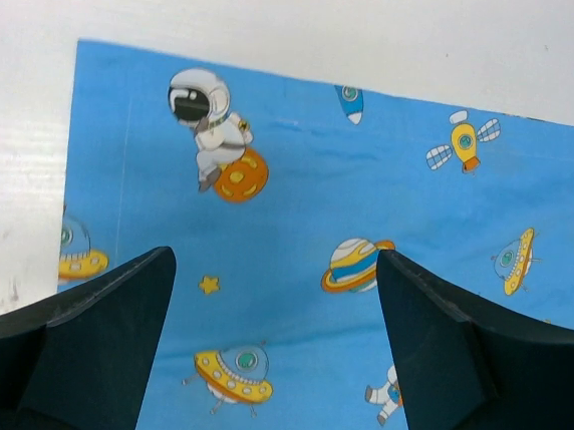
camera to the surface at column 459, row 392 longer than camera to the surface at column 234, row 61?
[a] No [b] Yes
a
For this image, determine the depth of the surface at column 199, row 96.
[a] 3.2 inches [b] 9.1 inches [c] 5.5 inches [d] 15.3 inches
b
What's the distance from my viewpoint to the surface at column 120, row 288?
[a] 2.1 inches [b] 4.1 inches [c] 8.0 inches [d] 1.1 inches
b
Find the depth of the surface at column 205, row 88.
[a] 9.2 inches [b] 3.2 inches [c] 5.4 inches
a
